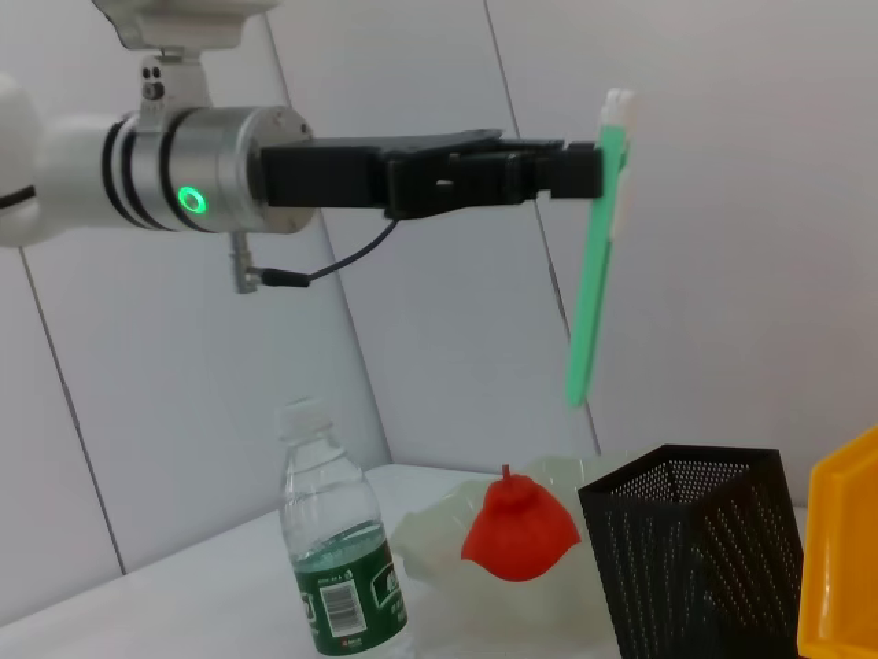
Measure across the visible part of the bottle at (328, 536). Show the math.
Real size ≈ 5.7 cm
Edge pixels: (288, 547), (381, 523)
Apparent size = sqrt((381 - 288)^2 + (547 - 523)^2) = 96 px
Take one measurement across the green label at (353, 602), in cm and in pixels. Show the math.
Real size ≈ 5.7 cm
Edge pixels: (306, 617), (398, 588)
Apparent size = sqrt((398 - 306)^2 + (617 - 588)^2) = 96 px
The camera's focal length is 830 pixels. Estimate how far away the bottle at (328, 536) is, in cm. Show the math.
Distance = focal length * real size / apparent size = 830 * 5.7 / 96 = 49.3 cm
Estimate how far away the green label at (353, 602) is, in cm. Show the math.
Distance = focal length * real size / apparent size = 830 * 5.7 / 96 = 49.3 cm
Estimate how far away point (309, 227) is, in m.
1.05
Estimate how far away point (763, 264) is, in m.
0.57
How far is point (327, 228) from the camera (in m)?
1.06
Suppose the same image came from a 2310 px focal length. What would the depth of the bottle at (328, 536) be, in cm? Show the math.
Distance = focal length * real size / apparent size = 2310 * 5.7 / 96 = 137.2 cm
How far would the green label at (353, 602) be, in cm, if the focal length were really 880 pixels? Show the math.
Distance = focal length * real size / apparent size = 880 * 5.7 / 96 = 52.2 cm
